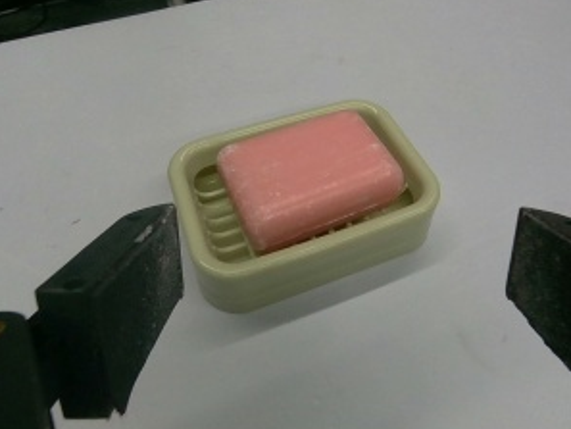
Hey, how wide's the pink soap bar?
2.1 in wide.
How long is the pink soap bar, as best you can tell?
I'd guess 2.9 in.
